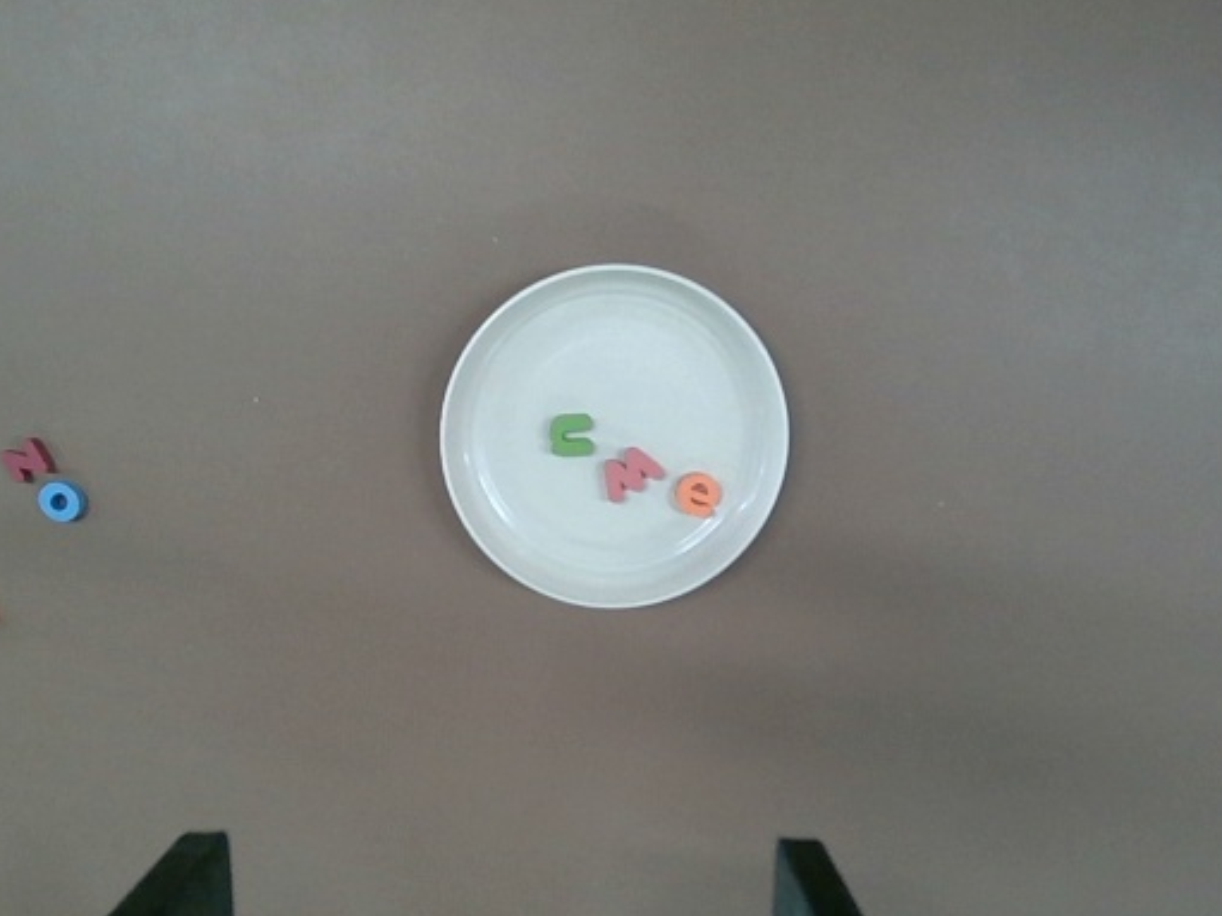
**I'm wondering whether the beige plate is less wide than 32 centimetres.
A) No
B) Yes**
B) Yes

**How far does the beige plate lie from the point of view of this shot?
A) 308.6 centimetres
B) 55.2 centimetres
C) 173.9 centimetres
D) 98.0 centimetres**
B) 55.2 centimetres

